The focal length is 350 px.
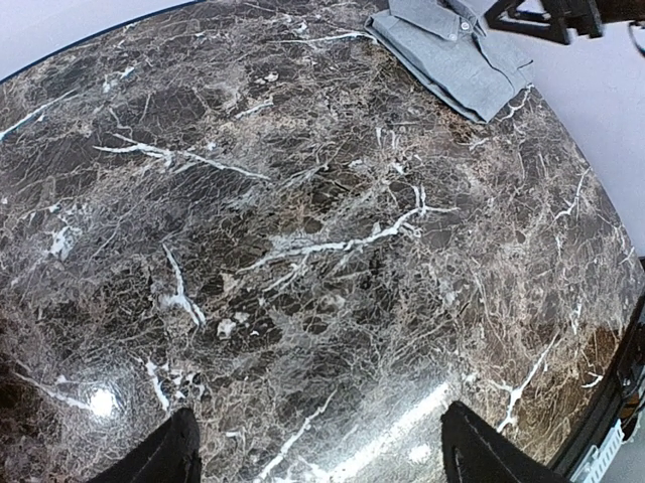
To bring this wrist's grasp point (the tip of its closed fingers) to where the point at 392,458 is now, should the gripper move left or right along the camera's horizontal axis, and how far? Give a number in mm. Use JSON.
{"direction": "right", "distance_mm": 63}

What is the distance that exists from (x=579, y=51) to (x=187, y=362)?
2.419ft

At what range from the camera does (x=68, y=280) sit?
230 mm

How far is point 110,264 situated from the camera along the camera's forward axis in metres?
0.244

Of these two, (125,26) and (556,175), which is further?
(556,175)

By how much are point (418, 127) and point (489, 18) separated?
0.153m

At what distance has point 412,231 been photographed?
31.7 cm

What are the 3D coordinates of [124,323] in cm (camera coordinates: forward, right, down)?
(23.3, -14.5, 6.2)

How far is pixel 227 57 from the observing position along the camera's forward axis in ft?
1.096

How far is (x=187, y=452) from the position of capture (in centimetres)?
8.1

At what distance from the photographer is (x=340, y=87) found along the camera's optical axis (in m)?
0.355

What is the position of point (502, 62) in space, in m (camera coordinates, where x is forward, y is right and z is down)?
(0.425, 0.288, -0.275)

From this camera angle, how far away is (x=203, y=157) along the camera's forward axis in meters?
0.291

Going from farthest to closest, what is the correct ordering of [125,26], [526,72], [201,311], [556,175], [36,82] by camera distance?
[526,72] > [556,175] > [125,26] > [36,82] > [201,311]

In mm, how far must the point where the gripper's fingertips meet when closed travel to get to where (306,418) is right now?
172

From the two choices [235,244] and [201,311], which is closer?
[201,311]

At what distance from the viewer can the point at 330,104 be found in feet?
1.126

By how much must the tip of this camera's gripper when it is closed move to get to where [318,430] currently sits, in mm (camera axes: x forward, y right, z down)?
(150, 2, 92)

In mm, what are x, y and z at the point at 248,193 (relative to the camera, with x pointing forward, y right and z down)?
(290, -56, -42)

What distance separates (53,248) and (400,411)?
323 millimetres

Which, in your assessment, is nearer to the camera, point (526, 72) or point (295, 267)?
point (295, 267)

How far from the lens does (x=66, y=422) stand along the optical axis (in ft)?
0.641

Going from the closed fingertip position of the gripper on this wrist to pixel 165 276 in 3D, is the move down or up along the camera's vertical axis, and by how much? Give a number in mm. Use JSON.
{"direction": "up", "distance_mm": 28}

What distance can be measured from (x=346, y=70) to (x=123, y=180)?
26.8cm

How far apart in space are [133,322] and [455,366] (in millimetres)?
276

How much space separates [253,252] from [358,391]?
141 mm

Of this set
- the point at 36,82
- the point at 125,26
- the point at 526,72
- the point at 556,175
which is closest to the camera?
the point at 36,82
